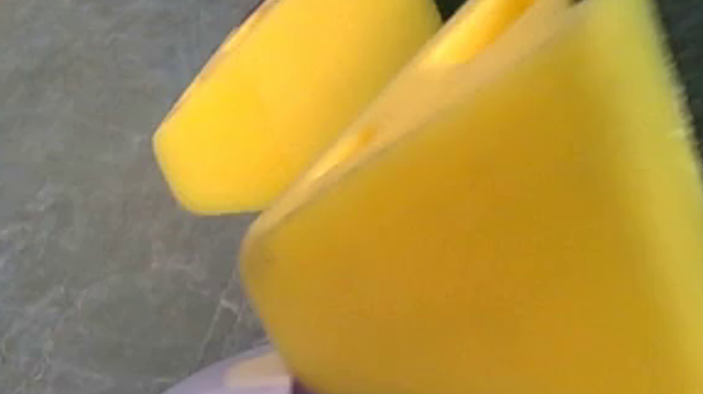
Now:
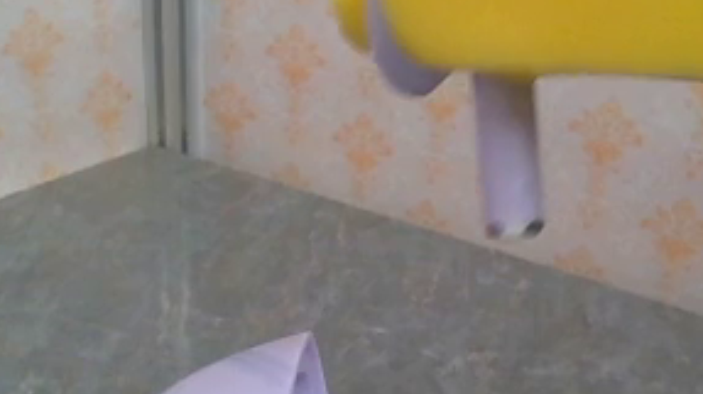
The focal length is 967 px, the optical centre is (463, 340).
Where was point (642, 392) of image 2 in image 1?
out of view
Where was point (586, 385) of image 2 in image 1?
hidden
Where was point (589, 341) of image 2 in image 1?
hidden
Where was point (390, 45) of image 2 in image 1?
moved
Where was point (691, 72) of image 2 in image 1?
moved
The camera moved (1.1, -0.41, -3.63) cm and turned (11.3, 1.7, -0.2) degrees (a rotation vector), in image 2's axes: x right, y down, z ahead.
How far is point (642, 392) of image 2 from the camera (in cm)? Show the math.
Same point in image 1: out of view, so can't triangulate
Estimated depth ≈ 59.7 cm
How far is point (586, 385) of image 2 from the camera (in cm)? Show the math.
Same point in image 1: hidden, so can't triangulate
Estimated depth ≈ 59.8 cm
